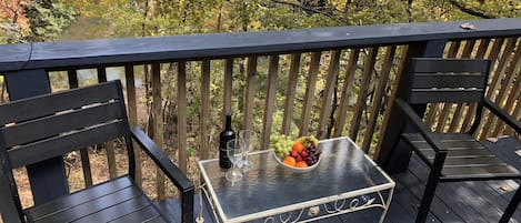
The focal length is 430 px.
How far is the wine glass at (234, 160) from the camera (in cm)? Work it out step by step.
Endpoints: (231, 139), (234, 182)
Actual size ≈ 19.8 cm
Size in pixels = √((234 - 231)² + (182 - 139)²) = 43 px
Distance = focal length · actual size / size in pixels = 430 · 19.8 / 43 = 198.0 cm
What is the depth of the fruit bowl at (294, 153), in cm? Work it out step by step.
Endpoints: (273, 153), (321, 153)
Actual size ≈ 23.0 cm
Size in pixels = 321 - 273 = 48 px
Distance = focal length · actual size / size in pixels = 430 · 23.0 / 48 = 206.0 cm
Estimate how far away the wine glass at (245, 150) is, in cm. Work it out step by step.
Endpoints: (247, 129), (247, 170)
Actual size ≈ 19.0 cm
Size in pixels = 170 - 129 = 41 px
Distance = focal length · actual size / size in pixels = 430 · 19.0 / 41 = 199.3 cm
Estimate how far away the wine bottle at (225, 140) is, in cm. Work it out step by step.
Endpoints: (229, 113), (225, 169)
Actual size ≈ 25.3 cm
Size in pixels = √((229 - 225)² + (169 - 113)²) = 56 px
Distance = focal length · actual size / size in pixels = 430 · 25.3 / 56 = 194.3 cm
